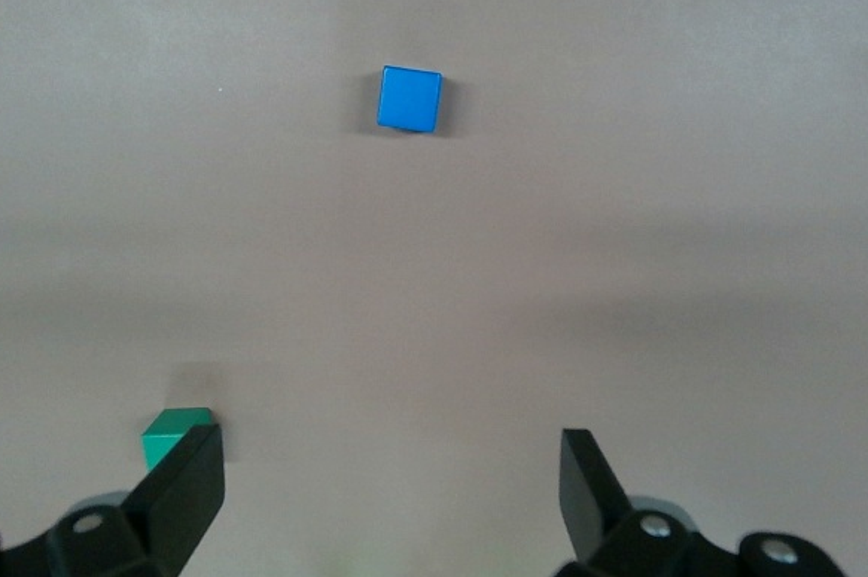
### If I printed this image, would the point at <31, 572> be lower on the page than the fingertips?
Yes.

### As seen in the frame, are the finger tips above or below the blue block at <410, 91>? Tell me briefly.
In the frame, the finger tips are below the blue block at <410, 91>.

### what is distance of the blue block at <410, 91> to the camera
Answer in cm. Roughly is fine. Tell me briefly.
Along the camera's viewing axis, the blue block at <410, 91> is 49 cm out.

